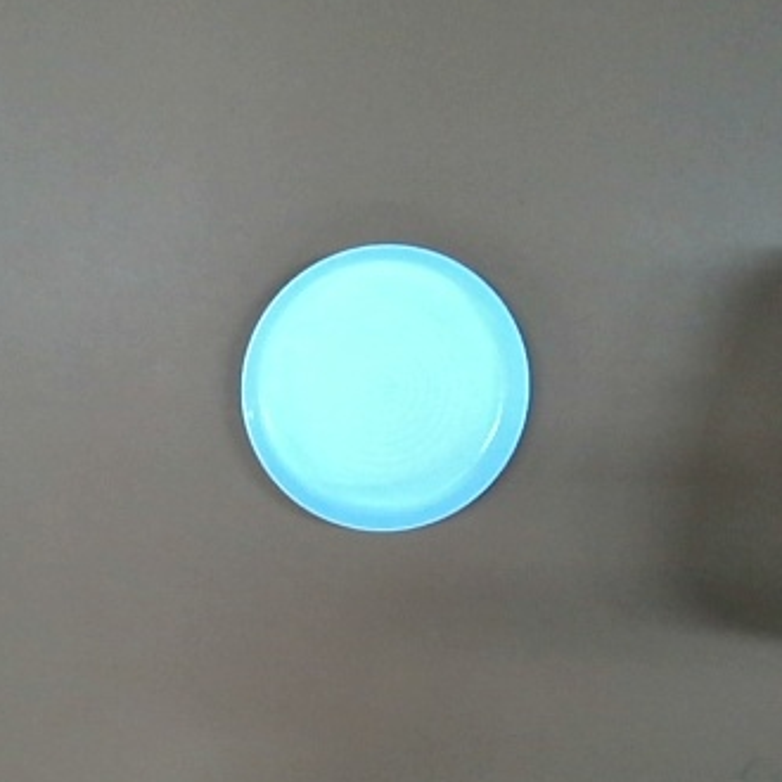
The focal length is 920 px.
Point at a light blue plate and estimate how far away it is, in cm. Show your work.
Pixel: (385, 377)
Opposite edges: (242, 387), (529, 387)
Size in the image = 529 - 242 = 287 px
True size ~ 18.6 cm
Distance from the camera = focal length * true size / size in the image = 920 * 18.6 / 287 = 59.6 cm
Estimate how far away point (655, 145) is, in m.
0.577
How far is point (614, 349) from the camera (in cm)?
60.0
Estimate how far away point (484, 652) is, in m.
0.640
